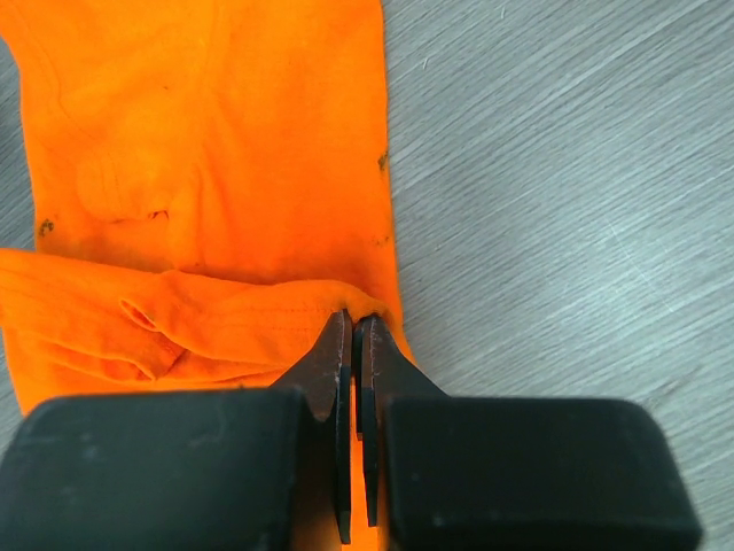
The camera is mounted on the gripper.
Question: Say how much deeper the spot at pixel (673,280) sits than the spot at pixel (295,301).
Answer: 3.4 centimetres

Question: Can you see whether the spot at pixel (280,308) or the spot at pixel (182,411) is farther from the camera?
Answer: the spot at pixel (280,308)

Question: Estimate how far from the lens the spot at pixel (579,33) is.
Answer: 19.2 centimetres

Question: What's the depth of the spot at pixel (640,60) in this frame?
Answer: 18.8 centimetres

Question: Let me know the depth of the spot at pixel (166,125).
Answer: 22.2 centimetres

